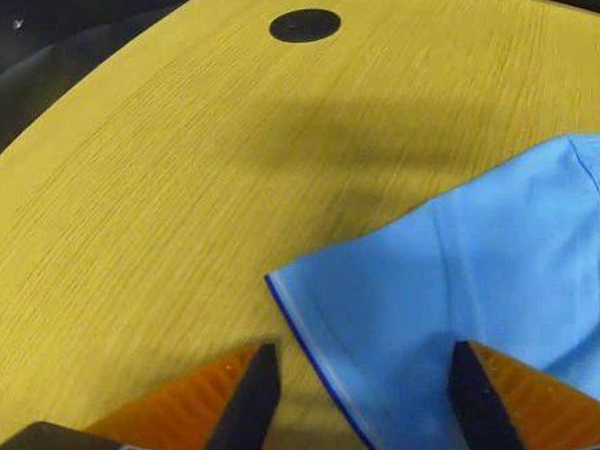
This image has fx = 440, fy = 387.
What's the distance from my viewpoint to the point at column 205, row 379?
~12.6 cm
What's the camera depth reading for the point at column 322, row 99?
~23.0 cm
Tell me the distance from the viewpoint to the point at column 592, row 70.
~21.5 cm
Check which of the point at column 95, row 348 and the point at column 7, row 133 is farther from the camera.
The point at column 7, row 133
Which sits closer to the camera, the point at column 446, row 409 or the point at column 44, row 135, in this frame?
The point at column 446, row 409
How far would I have to move to get from the point at column 7, row 133 to the point at column 322, row 99 in a straight line?
~47.1 cm
